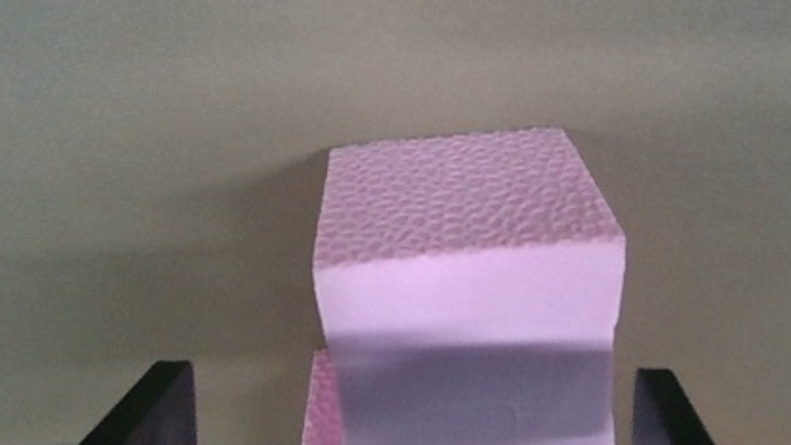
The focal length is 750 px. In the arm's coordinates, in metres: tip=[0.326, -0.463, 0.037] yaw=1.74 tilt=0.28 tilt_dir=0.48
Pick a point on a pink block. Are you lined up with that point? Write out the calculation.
Pink block: pixel (466, 232)
Spot straight below the gripper: (415, 406)
Gap right in the image ≈ 0.011 m
Gap up in the image ≈ 0.047 m
Image right, in the arm's axes = (cos(yaw), sin(yaw)) = (cos(1.74), sin(1.74)) = (-0.168, 0.986)
Image up, in the arm's axes = (-sin(yaw), cos(yaw)) = (-0.986, -0.168)
Move = gap right · image right + gap up · image up = 0.011 · (-0.168, 0.986) + 0.047 · (-0.986, -0.168) = (-0.048, 0.003) m
New position = tip + move = (0.326, -0.463) + (-0.048, 0.003) = (0.278, -0.460) m
Distance to move = √((-0.048)² + 0.003²) = 0.048 m
Lined up (within 0.02 m)? 0.048 ≥ 0.02, so no
